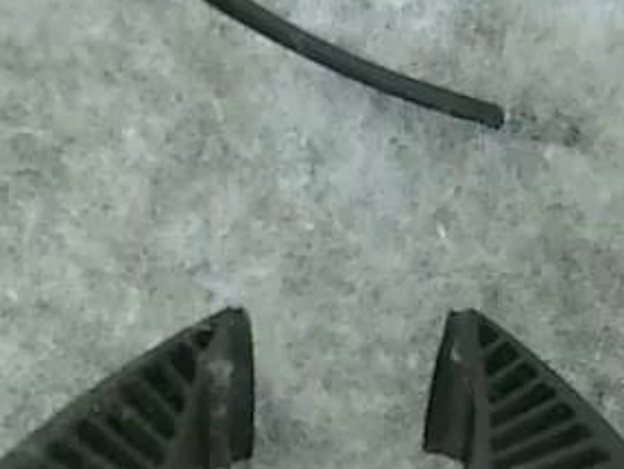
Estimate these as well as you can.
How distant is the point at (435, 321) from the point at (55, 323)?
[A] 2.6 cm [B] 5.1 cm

B

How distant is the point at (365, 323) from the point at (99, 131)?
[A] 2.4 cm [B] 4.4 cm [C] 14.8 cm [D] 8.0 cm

B

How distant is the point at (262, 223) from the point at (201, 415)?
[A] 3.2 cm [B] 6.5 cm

A

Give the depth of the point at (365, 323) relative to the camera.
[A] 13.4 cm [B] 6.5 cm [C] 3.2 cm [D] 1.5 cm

A

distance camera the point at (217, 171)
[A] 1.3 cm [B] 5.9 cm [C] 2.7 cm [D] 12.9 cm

D

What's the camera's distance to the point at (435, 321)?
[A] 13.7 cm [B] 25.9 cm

A

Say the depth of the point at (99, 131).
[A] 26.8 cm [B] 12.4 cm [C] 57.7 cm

B

